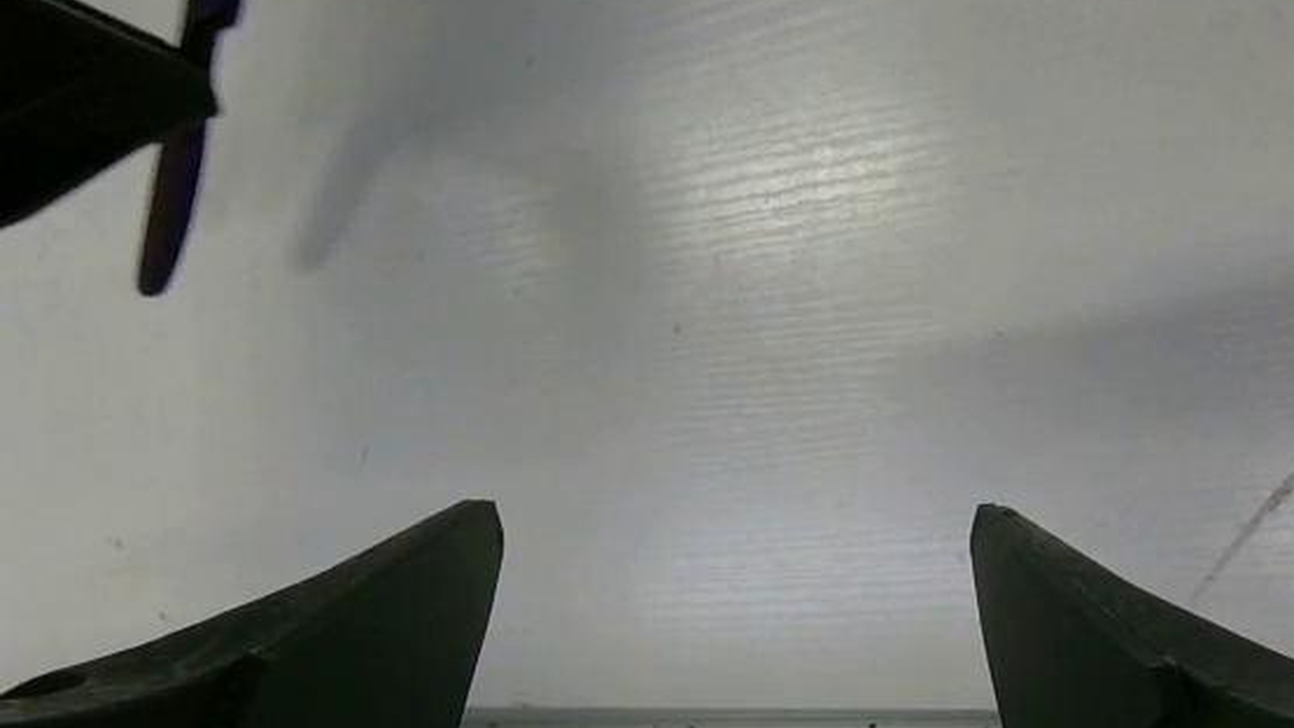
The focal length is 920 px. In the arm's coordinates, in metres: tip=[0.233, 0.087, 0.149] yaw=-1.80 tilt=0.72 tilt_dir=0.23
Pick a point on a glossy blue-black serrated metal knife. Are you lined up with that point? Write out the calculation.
Glossy blue-black serrated metal knife: at (183, 164)
Going straight down, the gripper lands at: (915, 373)
Error right in the image ≈ -0.220 m
Error up in the image ≈ 0.061 m
Image right, in the arm's axes = (cos(yaw), sin(yaw)) = (cos(-1.80), sin(-1.80)) = (-0.227, -0.974)
Image up, in the arm's axes = (-sin(yaw), cos(yaw)) = (0.974, -0.227)
Move = error right × image right + error up × image up = -0.220 × (-0.227, -0.974) + 0.061 × (0.974, -0.227) = (0.109, 0.200) m
Goal = tip + move = (0.233, 0.087) + (0.109, 0.200) = (0.342, 0.287) m
Distance to move = √(0.109² + 0.200²) = 0.228 m
Lined up (within 0.02 m)? 0.228 ≥ 0.02, so no
